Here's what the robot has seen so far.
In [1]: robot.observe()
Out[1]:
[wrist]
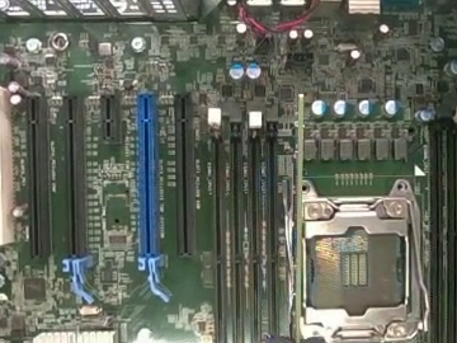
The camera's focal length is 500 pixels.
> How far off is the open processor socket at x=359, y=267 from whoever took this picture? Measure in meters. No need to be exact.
about 0.28 meters
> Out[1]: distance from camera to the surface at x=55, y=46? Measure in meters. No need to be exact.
about 0.29 meters
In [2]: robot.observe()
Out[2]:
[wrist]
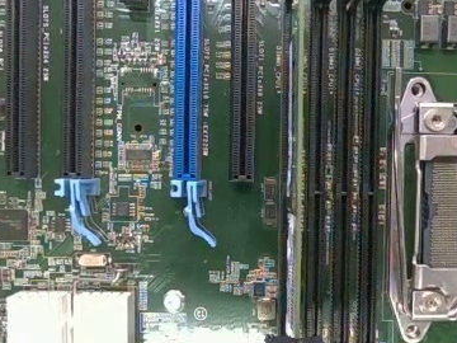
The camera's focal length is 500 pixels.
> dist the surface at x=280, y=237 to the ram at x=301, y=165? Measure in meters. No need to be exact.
about 0.03 meters
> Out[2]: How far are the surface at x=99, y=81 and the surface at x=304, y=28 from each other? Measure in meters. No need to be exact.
about 0.08 meters
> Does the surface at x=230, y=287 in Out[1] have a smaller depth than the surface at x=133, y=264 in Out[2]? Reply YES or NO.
NO
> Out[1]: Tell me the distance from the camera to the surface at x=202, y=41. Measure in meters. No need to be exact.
about 0.29 meters
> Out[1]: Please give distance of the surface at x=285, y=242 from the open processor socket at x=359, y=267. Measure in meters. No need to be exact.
about 0.05 meters
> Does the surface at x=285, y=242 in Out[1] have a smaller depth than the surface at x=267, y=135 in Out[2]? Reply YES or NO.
NO
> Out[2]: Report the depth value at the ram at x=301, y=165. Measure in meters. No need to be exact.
about 0.19 meters
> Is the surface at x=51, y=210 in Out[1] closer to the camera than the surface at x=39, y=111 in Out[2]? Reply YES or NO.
NO
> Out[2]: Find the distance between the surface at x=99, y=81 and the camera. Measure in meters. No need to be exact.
about 0.20 meters
